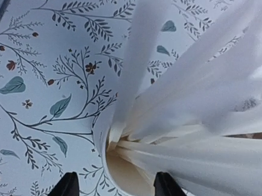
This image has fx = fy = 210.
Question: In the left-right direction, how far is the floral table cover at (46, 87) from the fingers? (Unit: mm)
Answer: 82 millimetres to the left.

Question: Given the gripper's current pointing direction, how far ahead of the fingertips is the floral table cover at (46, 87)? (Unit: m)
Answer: 0.14 metres.

